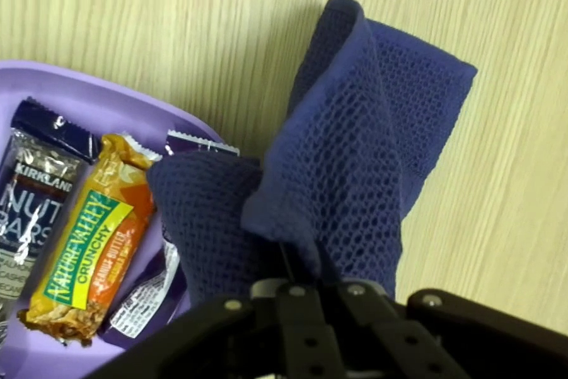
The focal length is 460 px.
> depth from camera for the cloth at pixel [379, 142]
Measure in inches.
6.9 in
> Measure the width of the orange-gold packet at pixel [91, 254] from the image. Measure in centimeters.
4.0 cm
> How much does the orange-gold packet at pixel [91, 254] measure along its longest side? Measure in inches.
4.7 in
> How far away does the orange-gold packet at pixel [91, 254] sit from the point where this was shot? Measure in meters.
0.249 m
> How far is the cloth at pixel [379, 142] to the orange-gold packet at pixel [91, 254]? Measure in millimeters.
157 mm
